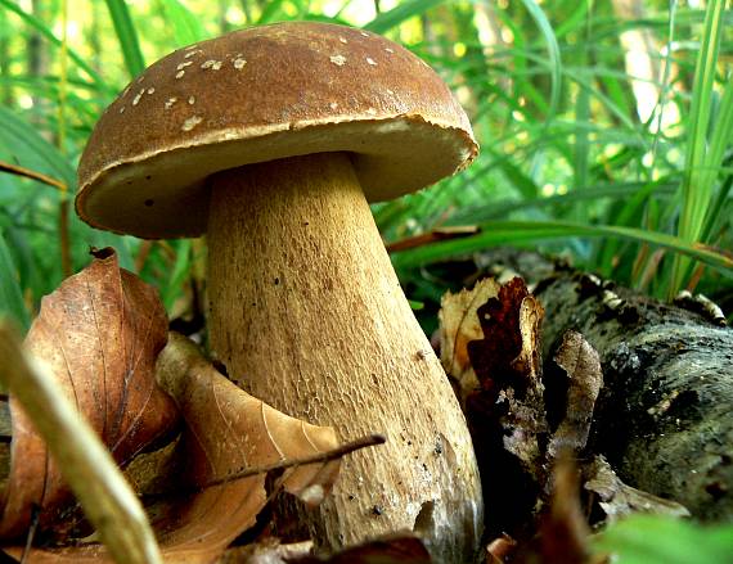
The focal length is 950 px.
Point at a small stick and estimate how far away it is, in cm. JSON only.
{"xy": [301, 461], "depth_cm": 20.8}
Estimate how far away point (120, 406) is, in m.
0.22
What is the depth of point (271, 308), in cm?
24.8
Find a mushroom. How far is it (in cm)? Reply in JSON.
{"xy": [307, 246], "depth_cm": 25.2}
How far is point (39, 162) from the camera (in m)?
0.32
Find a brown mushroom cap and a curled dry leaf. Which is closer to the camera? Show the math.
Brown mushroom cap: pixel (265, 122), depth ~ 21.1 cm
Curled dry leaf: pixel (512, 370), depth ~ 24.5 cm
Depths: 21.1 < 24.5
Closer to the camera: brown mushroom cap
